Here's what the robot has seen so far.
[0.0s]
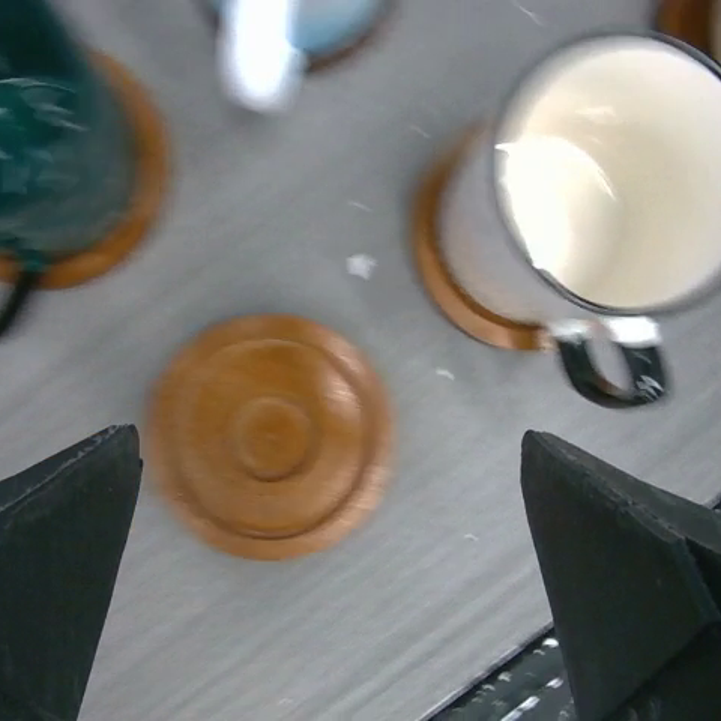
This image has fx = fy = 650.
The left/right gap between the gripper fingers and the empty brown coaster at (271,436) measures 28 mm to the left.
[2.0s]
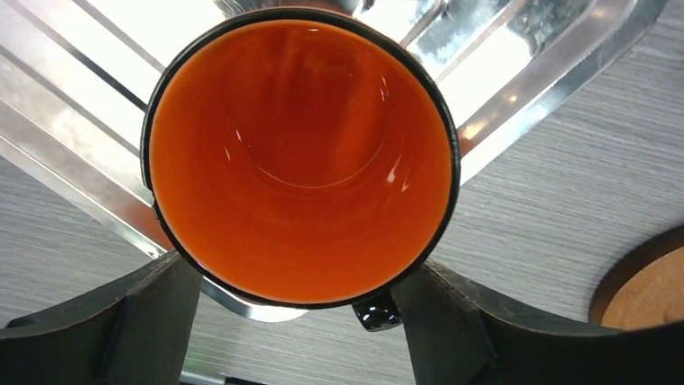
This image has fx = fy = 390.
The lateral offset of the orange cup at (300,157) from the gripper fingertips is 1 mm to the right.
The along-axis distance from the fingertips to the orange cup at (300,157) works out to 55 mm.
